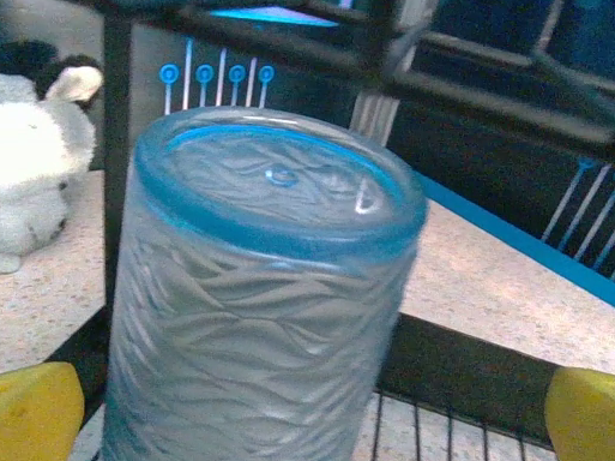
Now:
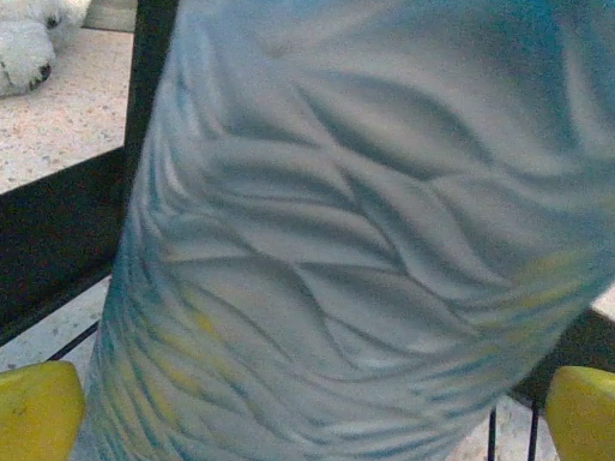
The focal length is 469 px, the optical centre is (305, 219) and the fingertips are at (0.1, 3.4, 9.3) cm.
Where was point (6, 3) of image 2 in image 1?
[30, 184]
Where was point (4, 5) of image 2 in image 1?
[29, 186]
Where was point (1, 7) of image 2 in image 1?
[27, 188]
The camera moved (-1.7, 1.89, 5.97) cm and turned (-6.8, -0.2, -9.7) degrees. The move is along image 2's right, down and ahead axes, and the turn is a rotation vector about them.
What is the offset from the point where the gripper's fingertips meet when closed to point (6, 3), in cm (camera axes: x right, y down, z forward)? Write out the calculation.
Match in image 1: (30, 184)
Lens distortion: small
Corrected for the turn = (30, 184) rotated by (6.8, 0.2, 9.7) degrees = (41, 81)
Disparity in y = 81 − 3 = 78 px
Pixels from centre = 81 − 219 = -138 px
Depth = (focal length × move down − pixels from centre × move ahead) ÷ disparity = (469 × 1.89 − (-138) × 5.97) ÷ 78 = (886.41 − (-823.86)) ÷ 78 = 1710.27 ÷ 78 = 21.9 cm
Right of the camera ≈ -14.2 cm
Down from the camera ≈ -10.2 cm
Offset = (right, down, depth) − fingertips = (-14.2, -10.2, 21.9) − (0.1, 3.4, 9.3) = (-14.3, -13.6, 12.6) cm
Between the fingers? no
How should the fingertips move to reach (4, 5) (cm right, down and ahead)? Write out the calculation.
Match in image 1: (29, 186)
Lens distortion: small
Corrected for the turn = (29, 186) rotated by (6.8, 0.2, 9.7) degrees = (40, 83)
Disparity in y = 83 − 5 = 78 px
Pixels from centre = 83 − 219 = -136 px
Depth = (focal length × move down − pixels from centre × move ahead) ÷ disparity = (469 × 1.89 − (-136) × 5.97) ÷ 78 = (886.41 − (-811.92)) ÷ 78 = 1698.33 ÷ 78 = 21.8 cm
Right of the camera ≈ -14.2 cm
Down from the camera ≈ -10.1 cm
Offset = (right, down, depth) − fingertips = (-14.2, -10.1, 21.8) − (0.1, 3.4, 9.3) = (-14.3, -13.5, 12.5) cm
Between the fingers? no
